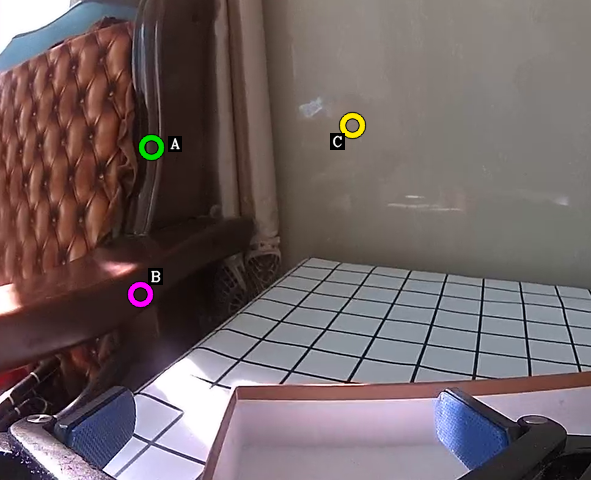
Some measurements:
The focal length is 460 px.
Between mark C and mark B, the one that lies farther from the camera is mark C.
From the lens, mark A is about 510 mm away.
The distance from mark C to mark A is 260 mm.
